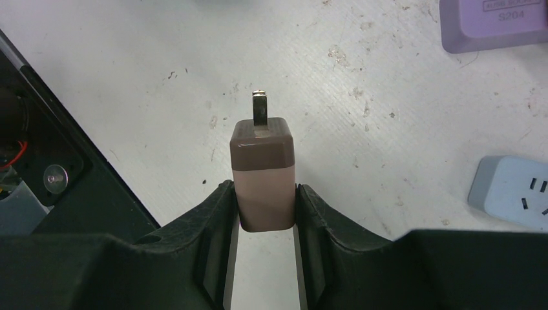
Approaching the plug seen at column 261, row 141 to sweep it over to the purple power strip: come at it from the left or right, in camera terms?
left
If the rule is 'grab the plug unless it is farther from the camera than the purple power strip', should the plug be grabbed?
yes
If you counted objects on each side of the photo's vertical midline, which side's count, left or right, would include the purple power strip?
right
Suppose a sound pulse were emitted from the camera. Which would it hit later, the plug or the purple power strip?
the purple power strip
